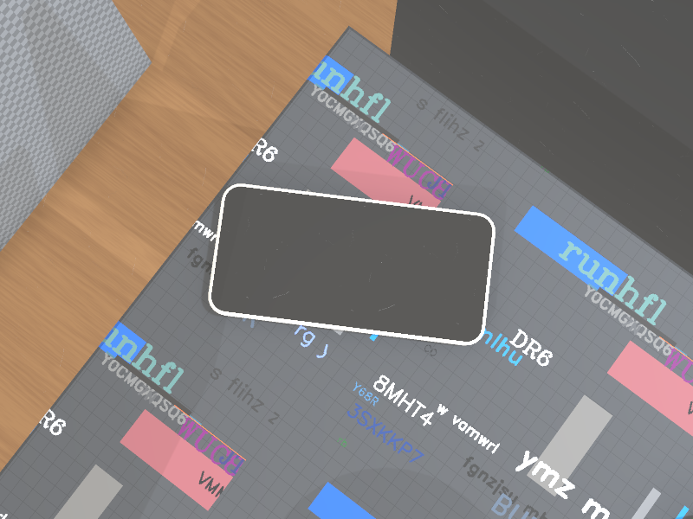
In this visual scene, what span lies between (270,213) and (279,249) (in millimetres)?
22

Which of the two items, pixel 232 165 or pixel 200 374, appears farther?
pixel 232 165

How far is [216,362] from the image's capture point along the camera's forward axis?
1.777ft

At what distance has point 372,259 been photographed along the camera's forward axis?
0.54 metres

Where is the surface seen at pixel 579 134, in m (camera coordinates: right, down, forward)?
(0.169, -0.091, 0.686)

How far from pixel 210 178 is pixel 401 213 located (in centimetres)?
79.0

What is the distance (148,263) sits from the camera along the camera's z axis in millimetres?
1284

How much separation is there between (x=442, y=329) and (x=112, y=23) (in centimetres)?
75.5

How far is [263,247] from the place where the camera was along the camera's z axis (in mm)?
541

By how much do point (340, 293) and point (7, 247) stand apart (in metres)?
0.88

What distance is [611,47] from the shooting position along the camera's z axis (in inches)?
21.25

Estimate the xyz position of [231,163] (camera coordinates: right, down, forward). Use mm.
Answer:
(-157, -132, 1300)

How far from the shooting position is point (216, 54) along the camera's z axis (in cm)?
131.7

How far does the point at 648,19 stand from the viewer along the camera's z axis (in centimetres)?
48.7

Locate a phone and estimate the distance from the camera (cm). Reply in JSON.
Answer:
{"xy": [352, 264], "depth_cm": 54.0}

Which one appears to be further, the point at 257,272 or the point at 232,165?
the point at 232,165

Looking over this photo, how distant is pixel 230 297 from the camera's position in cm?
53.7

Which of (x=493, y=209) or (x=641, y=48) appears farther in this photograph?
(x=493, y=209)
